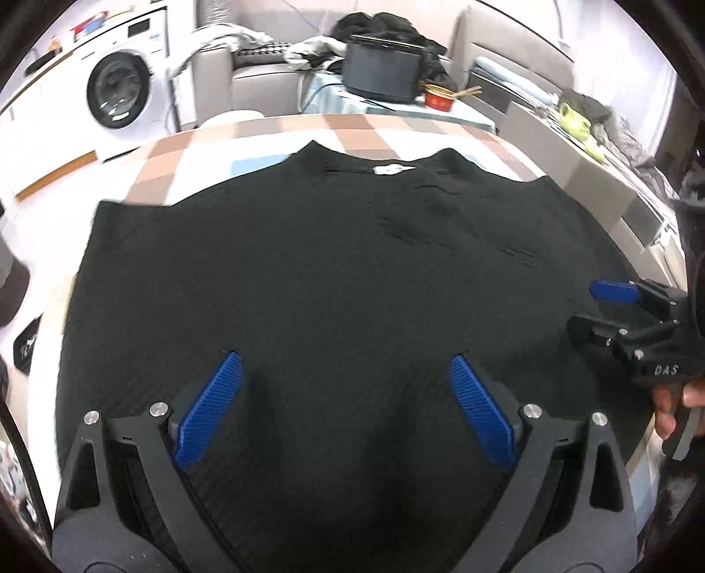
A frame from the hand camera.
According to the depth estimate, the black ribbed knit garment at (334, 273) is 0.170 m from the camera.
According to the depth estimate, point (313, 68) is 1.094 m from the camera.
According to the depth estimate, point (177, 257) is 0.164 m from the camera.
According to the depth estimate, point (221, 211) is 0.197 m from the camera.
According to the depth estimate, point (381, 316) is 0.155 m from the camera.
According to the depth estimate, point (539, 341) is 0.156 m from the camera.
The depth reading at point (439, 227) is 0.209 m.
